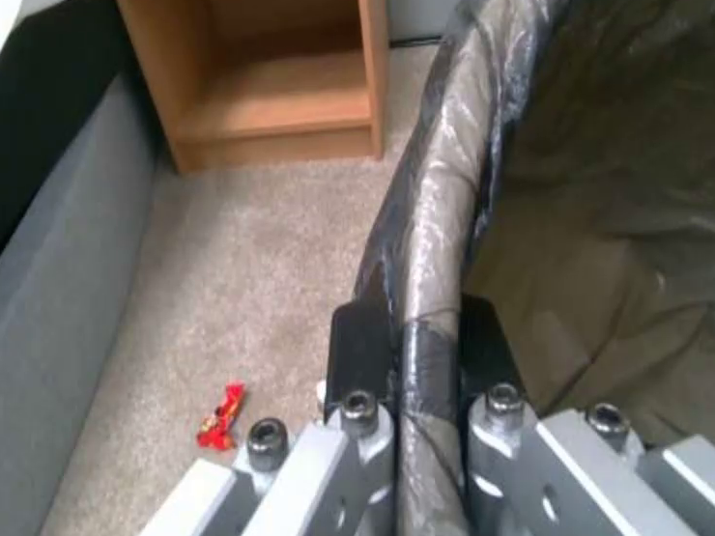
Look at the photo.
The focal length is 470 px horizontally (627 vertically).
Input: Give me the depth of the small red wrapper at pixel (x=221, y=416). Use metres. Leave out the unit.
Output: 0.58
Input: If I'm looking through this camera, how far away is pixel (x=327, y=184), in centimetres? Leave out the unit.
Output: 80
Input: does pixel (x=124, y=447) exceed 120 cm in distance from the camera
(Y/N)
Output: N
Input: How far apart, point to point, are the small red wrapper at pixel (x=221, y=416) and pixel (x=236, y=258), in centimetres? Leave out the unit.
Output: 22
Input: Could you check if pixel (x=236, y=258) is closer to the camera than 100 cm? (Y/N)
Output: Y
